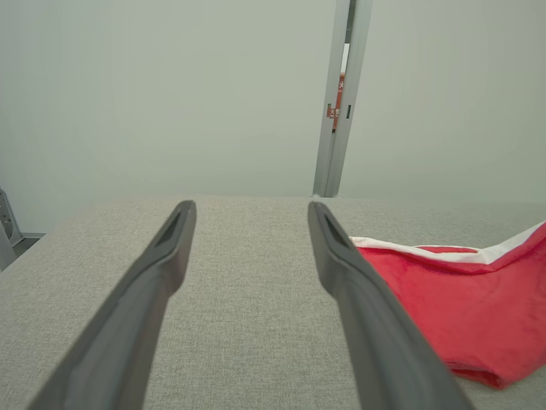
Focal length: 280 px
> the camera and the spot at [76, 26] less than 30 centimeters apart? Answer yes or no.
No.
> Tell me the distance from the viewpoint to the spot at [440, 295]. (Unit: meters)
About 0.298 meters.
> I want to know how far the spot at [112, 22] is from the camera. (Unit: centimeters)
About 60.4 centimeters.
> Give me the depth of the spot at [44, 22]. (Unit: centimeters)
About 58.4 centimeters.
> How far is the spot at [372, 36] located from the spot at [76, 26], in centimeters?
About 71.9 centimeters.
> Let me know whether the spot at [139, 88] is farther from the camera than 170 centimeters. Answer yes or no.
No.
